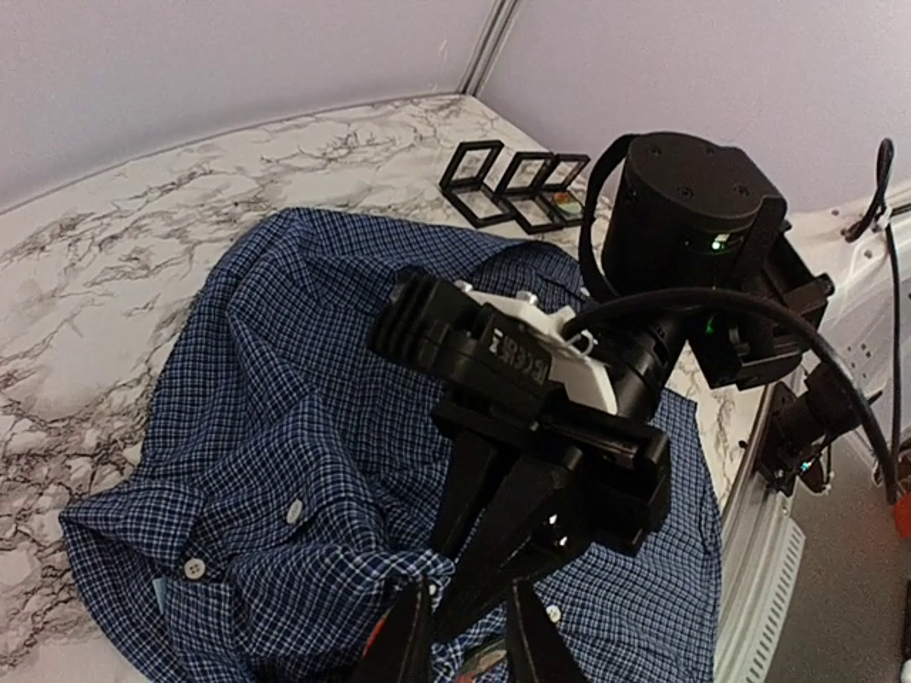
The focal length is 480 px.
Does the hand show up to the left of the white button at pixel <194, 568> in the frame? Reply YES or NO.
NO

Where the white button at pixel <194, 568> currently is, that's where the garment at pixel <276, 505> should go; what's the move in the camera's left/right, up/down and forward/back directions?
left: 5.0 cm, down: 3.8 cm, back: 1.2 cm

